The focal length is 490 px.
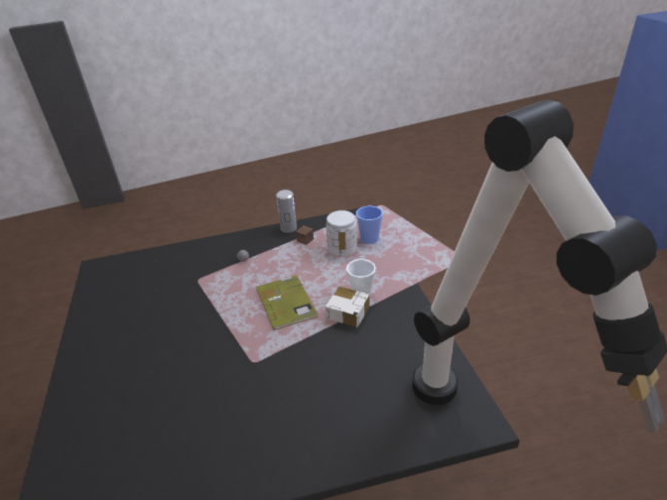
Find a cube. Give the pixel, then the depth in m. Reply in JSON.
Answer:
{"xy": [305, 235], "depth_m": 1.473}

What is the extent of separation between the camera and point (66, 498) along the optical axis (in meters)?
0.879

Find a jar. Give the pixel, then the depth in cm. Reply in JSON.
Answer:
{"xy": [341, 233], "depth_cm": 138.2}

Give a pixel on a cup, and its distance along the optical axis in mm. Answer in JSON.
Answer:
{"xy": [369, 226], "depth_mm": 1433}

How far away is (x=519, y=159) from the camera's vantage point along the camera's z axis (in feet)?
1.963

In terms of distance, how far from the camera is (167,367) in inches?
44.31

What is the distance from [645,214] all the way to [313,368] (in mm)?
2183

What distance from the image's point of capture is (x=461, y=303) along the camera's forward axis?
84.6 centimetres

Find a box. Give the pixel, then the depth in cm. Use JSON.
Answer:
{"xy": [347, 307], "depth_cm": 120.2}

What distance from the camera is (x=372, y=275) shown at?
124.3cm

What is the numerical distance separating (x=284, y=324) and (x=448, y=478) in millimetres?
842

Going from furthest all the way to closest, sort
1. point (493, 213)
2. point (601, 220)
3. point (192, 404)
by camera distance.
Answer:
point (192, 404), point (493, 213), point (601, 220)

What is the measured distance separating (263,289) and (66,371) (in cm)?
51.9

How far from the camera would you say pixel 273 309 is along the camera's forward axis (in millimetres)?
1255

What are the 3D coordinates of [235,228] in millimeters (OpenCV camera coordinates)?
(-587, -125, 2874)

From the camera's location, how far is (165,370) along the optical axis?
111.8 cm

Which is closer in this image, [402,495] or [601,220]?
[601,220]

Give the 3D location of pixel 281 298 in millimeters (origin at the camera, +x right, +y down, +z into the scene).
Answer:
(-140, 129, 1288)

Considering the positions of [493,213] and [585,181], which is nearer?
[585,181]

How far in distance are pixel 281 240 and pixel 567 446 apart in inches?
46.52

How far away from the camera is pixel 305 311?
4.082ft
